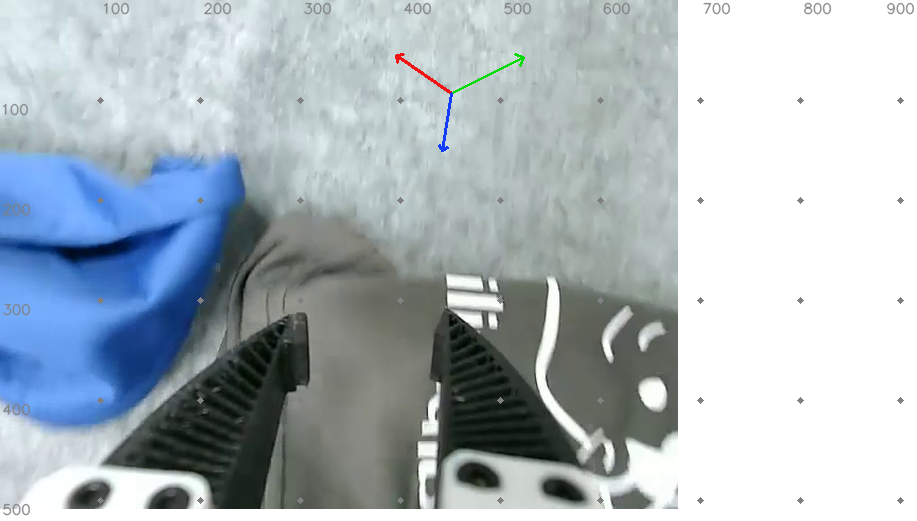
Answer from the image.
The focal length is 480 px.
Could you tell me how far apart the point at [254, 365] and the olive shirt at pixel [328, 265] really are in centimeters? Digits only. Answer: 6.6
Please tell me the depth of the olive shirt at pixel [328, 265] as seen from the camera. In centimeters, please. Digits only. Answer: 17.1
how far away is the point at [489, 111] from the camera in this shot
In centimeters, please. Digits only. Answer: 17.1
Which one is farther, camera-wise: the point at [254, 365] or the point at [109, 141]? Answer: point at [109, 141]
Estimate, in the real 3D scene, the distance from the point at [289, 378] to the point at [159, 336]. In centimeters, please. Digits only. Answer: 4.7
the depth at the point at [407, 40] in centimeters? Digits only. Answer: 16.8
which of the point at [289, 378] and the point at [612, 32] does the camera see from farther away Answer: point at [612, 32]
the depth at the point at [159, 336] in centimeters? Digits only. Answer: 14.3
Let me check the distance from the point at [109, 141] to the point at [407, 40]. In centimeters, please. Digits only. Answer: 10.9
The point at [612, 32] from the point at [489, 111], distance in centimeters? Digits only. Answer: 5.2
